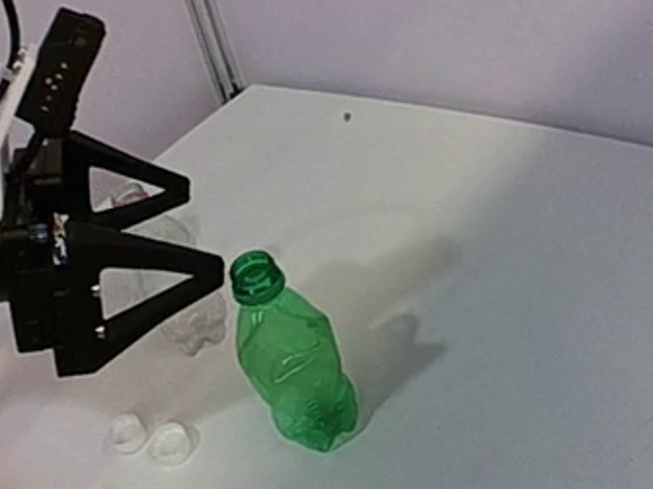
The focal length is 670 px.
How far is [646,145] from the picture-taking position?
0.627 m

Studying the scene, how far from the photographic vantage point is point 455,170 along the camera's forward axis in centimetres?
67.2

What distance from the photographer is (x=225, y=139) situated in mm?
856

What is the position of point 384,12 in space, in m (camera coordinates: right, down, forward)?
(0.062, -0.272, 0.748)

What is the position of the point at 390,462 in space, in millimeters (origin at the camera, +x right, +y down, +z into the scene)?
(41, 147, 432)

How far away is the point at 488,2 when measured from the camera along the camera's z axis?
65.6 cm

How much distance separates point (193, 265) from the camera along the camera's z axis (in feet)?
0.986

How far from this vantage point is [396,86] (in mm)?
813

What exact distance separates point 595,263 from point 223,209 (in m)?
0.400

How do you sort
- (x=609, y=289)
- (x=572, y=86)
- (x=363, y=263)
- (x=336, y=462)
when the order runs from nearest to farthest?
(x=336, y=462) → (x=609, y=289) → (x=363, y=263) → (x=572, y=86)

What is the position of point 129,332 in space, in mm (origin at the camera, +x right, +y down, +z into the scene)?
(-90, 38, 292)

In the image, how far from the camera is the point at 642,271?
500 millimetres

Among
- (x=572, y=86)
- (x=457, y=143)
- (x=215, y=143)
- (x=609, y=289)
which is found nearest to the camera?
(x=609, y=289)

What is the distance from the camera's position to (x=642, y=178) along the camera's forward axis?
0.588 meters

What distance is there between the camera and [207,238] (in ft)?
2.276

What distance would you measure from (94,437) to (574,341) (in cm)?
39.4

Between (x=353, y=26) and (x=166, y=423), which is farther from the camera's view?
(x=353, y=26)

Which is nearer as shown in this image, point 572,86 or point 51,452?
point 51,452

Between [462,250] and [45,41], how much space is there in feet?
1.333

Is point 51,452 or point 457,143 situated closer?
point 51,452

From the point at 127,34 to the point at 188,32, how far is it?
110 millimetres

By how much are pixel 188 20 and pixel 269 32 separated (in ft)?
0.463

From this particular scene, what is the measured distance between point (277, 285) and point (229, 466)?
0.166m
